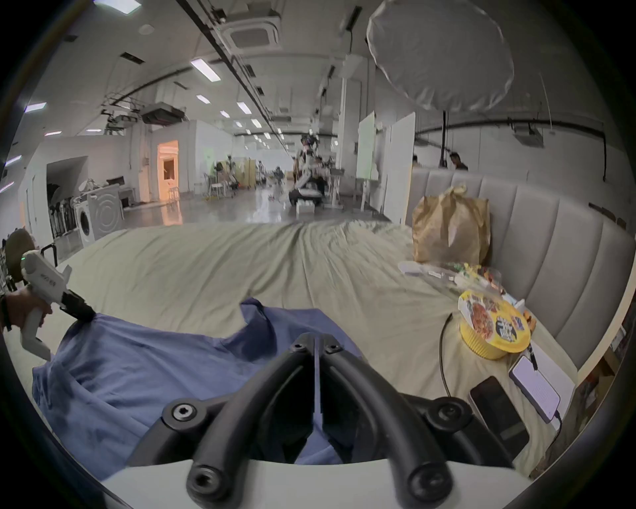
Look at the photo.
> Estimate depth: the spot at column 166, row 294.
0.341 m
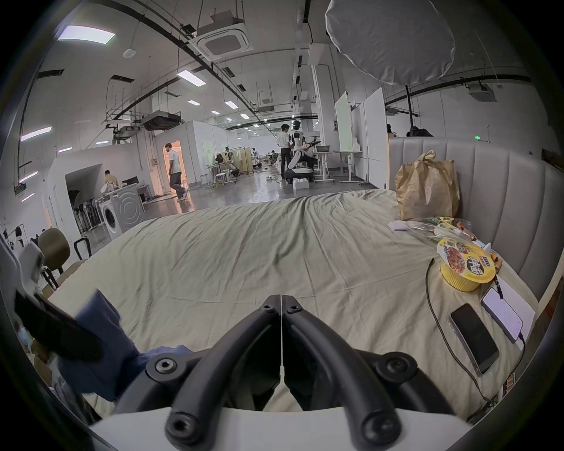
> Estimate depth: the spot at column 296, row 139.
3.534 m
